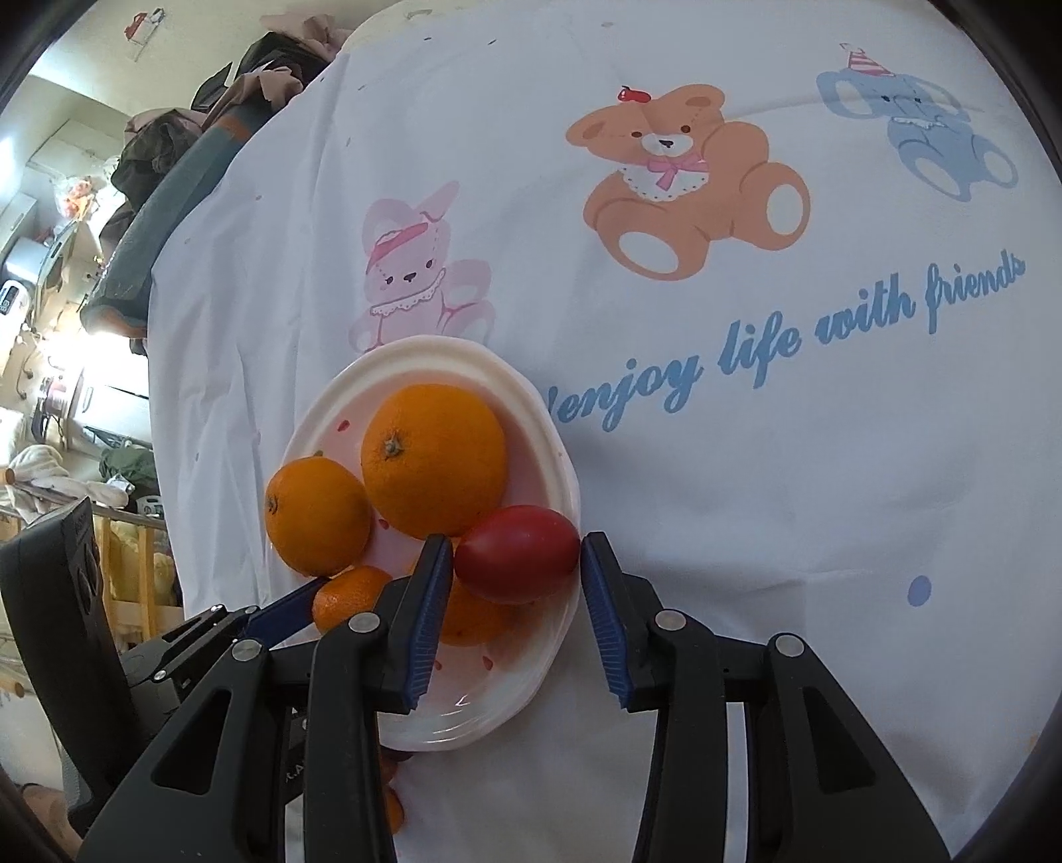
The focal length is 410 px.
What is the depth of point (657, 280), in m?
0.148
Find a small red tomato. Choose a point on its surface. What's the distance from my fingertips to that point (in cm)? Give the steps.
Where the fingertips would meet: at (518, 554), depth ≈ 12.9 cm
Small red tomato: at (522, 552), depth ≈ 11.8 cm
Ahead = object depth - fingertip depth = 11.8 - 12.9 = -1.1 cm
Right of the fingertips ≈ 0.1 cm
Down from the fingertips ≈ -0.4 cm
Straight-line distance = sqrt(ahead^2 + right^2 + down^2) = sqrt((-1.1)^2 + 0.1^2 + (-0.4)^2) = 1.2 cm
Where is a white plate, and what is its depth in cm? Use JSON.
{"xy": [481, 687], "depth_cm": 14.7}
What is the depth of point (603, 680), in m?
0.128
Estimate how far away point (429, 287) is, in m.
0.218
